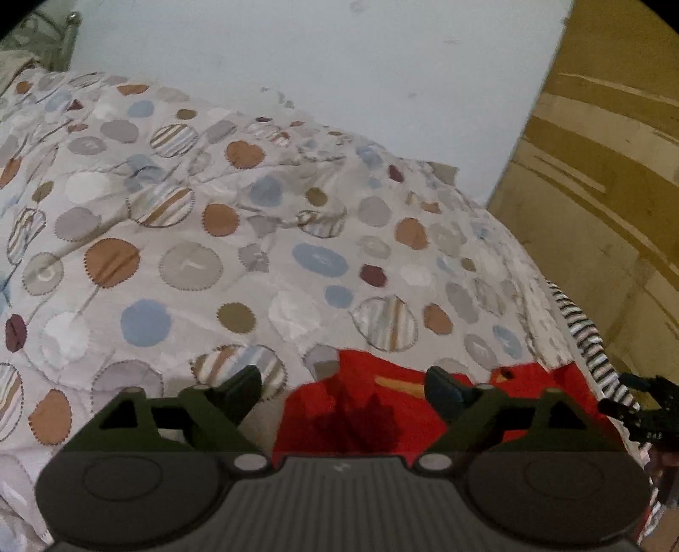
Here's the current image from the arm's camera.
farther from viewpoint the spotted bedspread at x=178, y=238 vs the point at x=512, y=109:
the point at x=512, y=109
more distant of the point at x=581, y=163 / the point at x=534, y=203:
the point at x=534, y=203
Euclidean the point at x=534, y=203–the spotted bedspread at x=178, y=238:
138.3 centimetres
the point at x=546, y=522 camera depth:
3.3 centimetres
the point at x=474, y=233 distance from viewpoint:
62.1 centimetres
